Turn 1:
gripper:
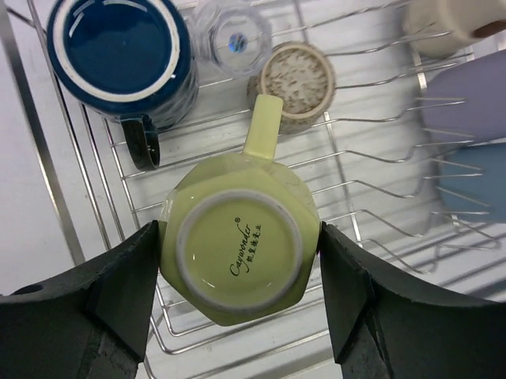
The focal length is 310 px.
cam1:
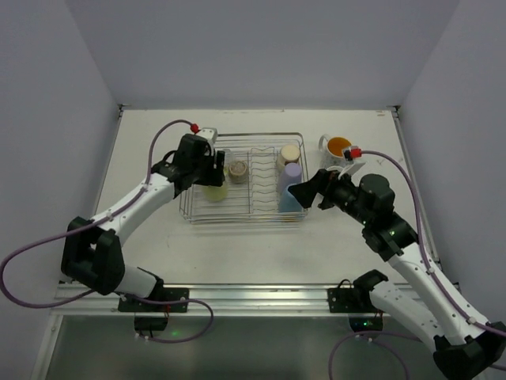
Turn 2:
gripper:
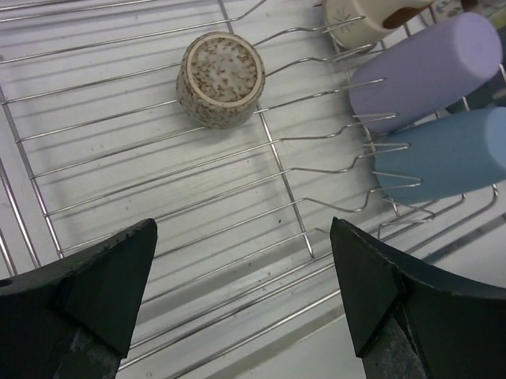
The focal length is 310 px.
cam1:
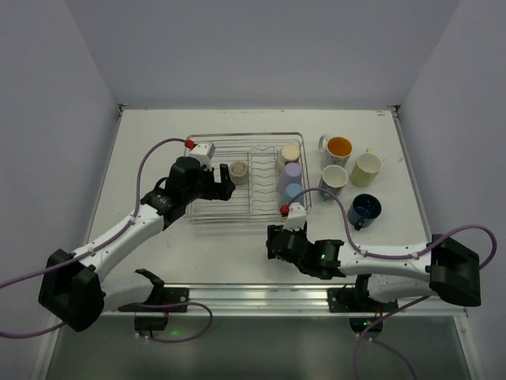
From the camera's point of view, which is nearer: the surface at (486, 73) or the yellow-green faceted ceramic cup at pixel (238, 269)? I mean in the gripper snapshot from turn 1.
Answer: the yellow-green faceted ceramic cup at pixel (238, 269)
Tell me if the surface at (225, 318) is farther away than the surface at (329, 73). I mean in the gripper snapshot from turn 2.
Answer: no
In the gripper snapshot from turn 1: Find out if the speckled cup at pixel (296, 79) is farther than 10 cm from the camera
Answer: yes
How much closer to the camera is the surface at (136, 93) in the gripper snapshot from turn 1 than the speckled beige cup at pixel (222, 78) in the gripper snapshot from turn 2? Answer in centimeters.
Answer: 5.1 cm
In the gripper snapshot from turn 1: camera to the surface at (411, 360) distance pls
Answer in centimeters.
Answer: about 6.4 cm
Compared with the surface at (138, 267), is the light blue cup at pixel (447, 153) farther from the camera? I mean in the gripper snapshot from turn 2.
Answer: yes
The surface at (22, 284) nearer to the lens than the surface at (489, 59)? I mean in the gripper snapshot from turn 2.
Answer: yes
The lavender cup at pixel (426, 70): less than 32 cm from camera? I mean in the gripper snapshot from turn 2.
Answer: yes
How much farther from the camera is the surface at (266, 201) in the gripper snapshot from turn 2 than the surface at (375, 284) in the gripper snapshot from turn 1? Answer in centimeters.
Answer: 23.0 cm
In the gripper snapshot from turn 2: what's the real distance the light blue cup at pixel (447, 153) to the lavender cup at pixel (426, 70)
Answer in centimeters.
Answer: about 6.7 cm
